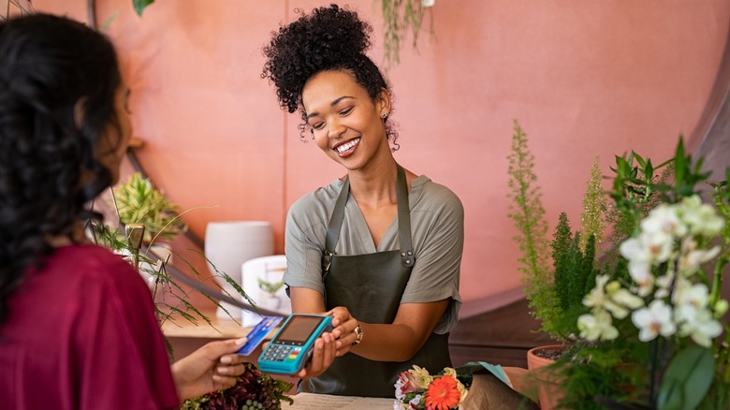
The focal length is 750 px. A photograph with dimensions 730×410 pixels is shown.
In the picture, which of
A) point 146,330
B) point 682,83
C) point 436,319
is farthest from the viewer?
point 682,83

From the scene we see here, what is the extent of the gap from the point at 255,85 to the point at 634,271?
2.70 metres

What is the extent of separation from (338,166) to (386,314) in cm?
140

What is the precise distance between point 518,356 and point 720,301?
2.08m

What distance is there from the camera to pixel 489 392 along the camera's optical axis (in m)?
1.37

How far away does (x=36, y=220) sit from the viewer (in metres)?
0.82

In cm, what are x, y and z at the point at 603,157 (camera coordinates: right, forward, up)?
(89, 281, 18)

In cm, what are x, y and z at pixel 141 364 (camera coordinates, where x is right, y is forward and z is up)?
(-25, 83, -18)

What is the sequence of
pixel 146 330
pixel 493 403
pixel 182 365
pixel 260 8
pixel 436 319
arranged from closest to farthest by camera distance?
pixel 146 330, pixel 182 365, pixel 493 403, pixel 436 319, pixel 260 8

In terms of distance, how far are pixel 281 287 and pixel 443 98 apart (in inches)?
39.5

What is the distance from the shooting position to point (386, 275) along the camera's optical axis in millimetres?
1978

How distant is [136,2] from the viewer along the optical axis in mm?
1232

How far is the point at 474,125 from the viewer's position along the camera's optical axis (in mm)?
2984

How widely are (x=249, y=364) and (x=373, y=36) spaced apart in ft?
6.67

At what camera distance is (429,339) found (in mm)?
1981

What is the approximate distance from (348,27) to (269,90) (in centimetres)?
139

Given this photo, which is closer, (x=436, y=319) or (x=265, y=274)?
(x=436, y=319)

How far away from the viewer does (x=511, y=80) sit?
115 inches

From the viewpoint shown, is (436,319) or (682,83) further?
(682,83)

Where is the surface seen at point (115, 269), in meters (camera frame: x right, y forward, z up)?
(-0.28, 0.83, -0.07)

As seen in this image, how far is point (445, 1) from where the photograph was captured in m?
3.00

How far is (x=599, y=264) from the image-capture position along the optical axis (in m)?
1.24

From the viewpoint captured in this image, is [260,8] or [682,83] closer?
[682,83]
